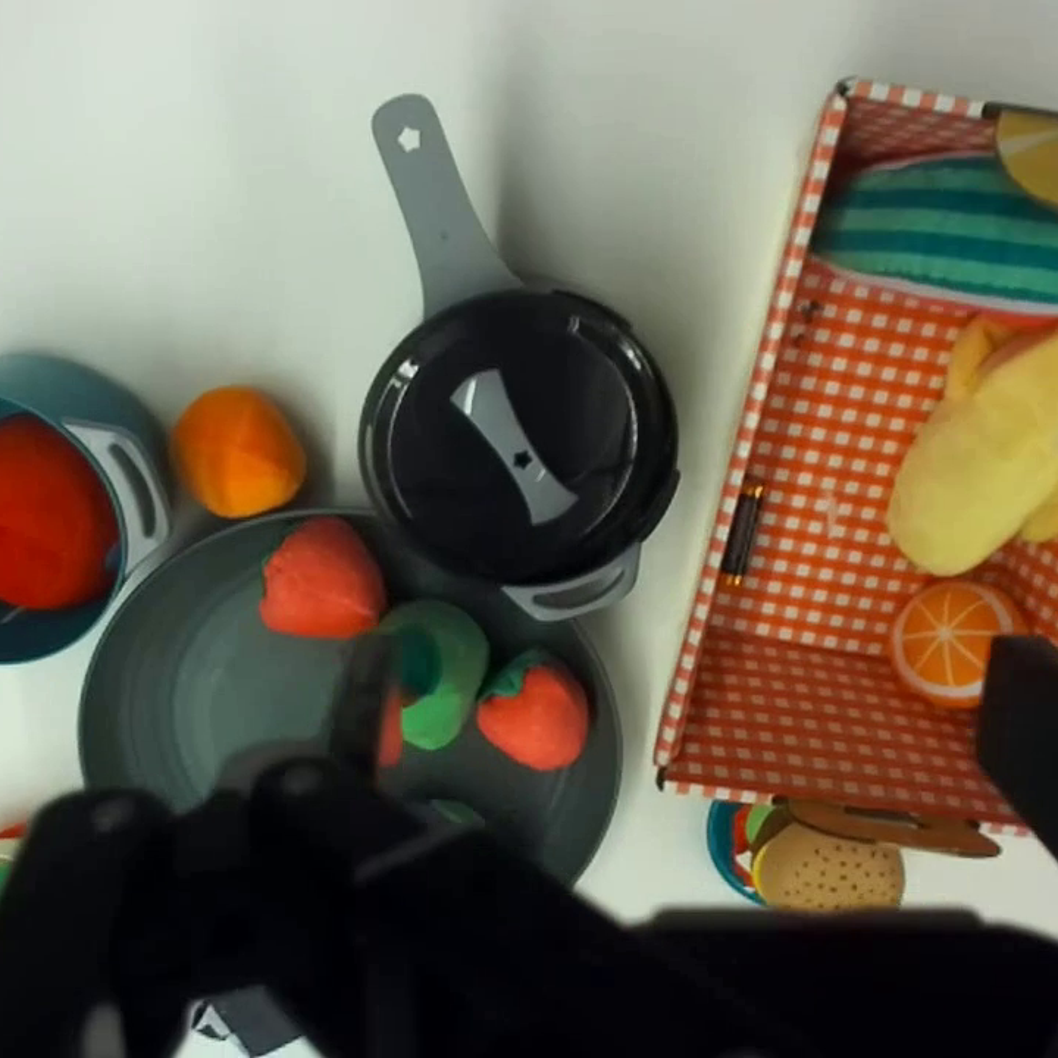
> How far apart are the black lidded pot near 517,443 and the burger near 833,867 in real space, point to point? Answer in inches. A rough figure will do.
10 inches
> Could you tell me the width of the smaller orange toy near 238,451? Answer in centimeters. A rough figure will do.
5 centimeters
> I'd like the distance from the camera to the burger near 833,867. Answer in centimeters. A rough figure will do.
48 centimeters
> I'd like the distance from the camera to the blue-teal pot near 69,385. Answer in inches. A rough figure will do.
17 inches
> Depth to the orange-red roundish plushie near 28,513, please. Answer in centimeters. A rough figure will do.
41 centimeters
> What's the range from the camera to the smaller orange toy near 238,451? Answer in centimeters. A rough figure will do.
44 centimeters
